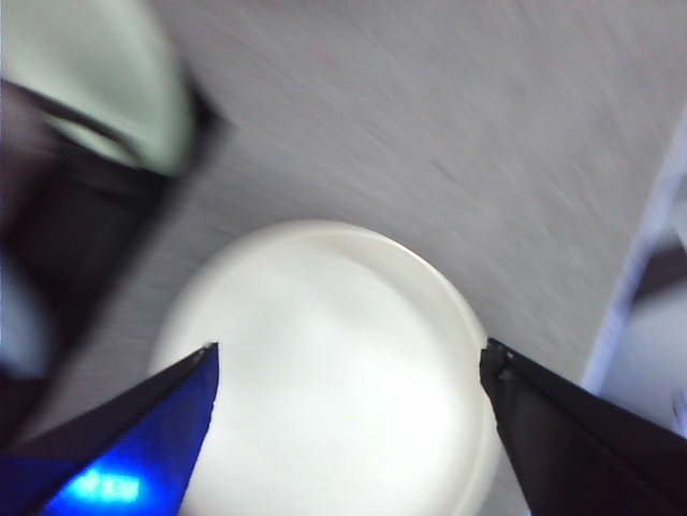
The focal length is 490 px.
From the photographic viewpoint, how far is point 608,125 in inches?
13.05

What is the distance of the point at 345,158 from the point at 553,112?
150mm

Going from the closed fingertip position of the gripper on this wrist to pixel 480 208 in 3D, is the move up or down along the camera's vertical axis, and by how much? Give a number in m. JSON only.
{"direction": "up", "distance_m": 0.061}

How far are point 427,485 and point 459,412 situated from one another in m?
0.046

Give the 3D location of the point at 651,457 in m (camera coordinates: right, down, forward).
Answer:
(0.045, 0.030, 0.073)

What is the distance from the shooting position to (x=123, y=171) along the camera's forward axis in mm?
351

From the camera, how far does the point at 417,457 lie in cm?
28.4

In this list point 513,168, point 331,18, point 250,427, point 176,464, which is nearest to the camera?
point 176,464

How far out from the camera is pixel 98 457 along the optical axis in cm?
7.9

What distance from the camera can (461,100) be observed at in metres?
0.360

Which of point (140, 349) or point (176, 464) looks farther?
point (140, 349)

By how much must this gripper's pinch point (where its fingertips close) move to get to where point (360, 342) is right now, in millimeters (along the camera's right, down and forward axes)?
(5, 27, 181)

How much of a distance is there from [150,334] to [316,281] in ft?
0.424

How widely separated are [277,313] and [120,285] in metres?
0.121

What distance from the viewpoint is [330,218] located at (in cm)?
34.7

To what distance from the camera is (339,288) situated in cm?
32.6

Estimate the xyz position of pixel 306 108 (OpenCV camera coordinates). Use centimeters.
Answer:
(-3.6, -12.0, 38.7)

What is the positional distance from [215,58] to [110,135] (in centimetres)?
12.6

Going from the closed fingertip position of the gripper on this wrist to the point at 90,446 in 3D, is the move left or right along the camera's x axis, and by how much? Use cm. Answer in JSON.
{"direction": "left", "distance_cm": 4.3}

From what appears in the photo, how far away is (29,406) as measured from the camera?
0.340 meters

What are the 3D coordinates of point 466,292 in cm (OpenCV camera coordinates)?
(7.3, 2.2, 31.0)

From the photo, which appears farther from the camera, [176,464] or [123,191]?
[123,191]

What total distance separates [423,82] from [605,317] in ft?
0.694

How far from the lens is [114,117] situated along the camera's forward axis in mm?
337

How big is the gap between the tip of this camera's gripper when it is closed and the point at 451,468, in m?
0.183

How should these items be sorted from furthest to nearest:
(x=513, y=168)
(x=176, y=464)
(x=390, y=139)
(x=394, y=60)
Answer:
(x=394, y=60)
(x=390, y=139)
(x=513, y=168)
(x=176, y=464)

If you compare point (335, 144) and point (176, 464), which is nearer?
point (176, 464)
